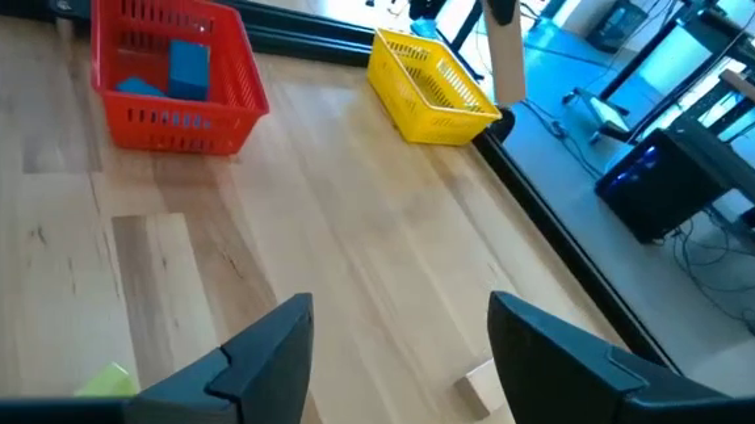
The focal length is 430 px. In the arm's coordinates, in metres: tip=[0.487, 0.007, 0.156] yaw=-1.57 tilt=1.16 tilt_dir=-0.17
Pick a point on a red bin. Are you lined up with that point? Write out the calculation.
Red bin: at (156, 124)
Where the gripper would land if it went straight down: below the picture
Error right in the picture ≈ -0.124 m
Error up in the picture ≈ 0.204 m
Picture right, in the arm's axes = (cos(yaw), sin(yaw)) = (cos(-1.57), sin(-1.57)) = (0.001, -1.000)
Picture up, in the arm's axes = (-sin(yaw), cos(yaw)) = (1.000, 0.001)
Move = error right · picture right + error up · picture up = -0.124 · (0.001, -1.000) + 0.204 · (1.000, 0.001) = (0.204, 0.124) m
New position = tip + move = (0.487, 0.007) + (0.204, 0.124) = (0.691, 0.131) m
Length of the move = √(0.204² + 0.124²) = 0.239 m
Lined up (within 0.02 m)? 0.239 ≥ 0.02, so no
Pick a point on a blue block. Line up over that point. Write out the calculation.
Blue block: at (189, 53)
Where the gripper would land if it went straight down: below the picture
Error right in the picture ≈ -0.130 m
Error up in the picture ≈ 0.303 m
Picture right, in the arm's axes = (cos(yaw), sin(yaw)) = (cos(-1.57), sin(-1.57)) = (0.001, -1.000)
Picture up, in the arm's axes = (-sin(yaw), cos(yaw)) = (1.000, 0.001)
Move = error right · picture right + error up · picture up = -0.130 · (0.001, -1.000) + 0.303 · (1.000, 0.001) = (0.303, 0.130) m
New position = tip + move = (0.487, 0.007) + (0.303, 0.130) = (0.790, 0.137) m
Length of the move = √(0.303² + 0.130²) = 0.330 m
Lined up already (within 0.02 m)? 0.330 ≥ 0.02, so no
